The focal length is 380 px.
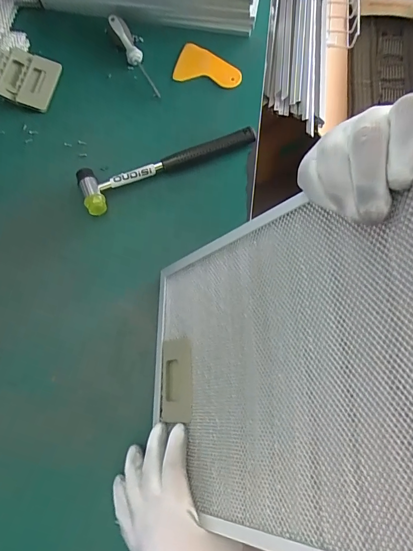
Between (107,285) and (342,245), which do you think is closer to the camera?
(342,245)

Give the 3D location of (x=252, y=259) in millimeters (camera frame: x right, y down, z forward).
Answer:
(41, -14, 335)

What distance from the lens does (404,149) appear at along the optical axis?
212mm

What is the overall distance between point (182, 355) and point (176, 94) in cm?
40.2

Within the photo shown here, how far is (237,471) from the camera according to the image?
0.31 meters

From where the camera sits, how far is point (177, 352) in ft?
1.34

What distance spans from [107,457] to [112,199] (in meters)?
0.31

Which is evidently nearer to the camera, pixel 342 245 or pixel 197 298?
pixel 342 245

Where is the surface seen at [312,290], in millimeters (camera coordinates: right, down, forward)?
(79, 11, 280)

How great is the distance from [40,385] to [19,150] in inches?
12.72

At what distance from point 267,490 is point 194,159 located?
390mm

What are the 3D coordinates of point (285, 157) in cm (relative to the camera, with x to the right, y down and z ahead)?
(24.9, -37.1, 118.1)

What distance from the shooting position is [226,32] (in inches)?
22.85

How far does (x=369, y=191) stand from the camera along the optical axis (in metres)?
0.22

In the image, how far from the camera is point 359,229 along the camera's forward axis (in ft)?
0.82

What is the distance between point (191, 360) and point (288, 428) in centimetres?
13.7

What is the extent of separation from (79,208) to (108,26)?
0.999 ft

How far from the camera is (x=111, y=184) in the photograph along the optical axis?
1.605ft

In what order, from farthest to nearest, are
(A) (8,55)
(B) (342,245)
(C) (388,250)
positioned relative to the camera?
(A) (8,55) > (B) (342,245) > (C) (388,250)

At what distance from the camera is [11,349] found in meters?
0.44

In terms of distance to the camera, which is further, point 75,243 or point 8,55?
point 8,55

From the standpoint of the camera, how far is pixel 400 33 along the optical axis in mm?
1067

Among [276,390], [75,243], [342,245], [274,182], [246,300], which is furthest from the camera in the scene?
[274,182]
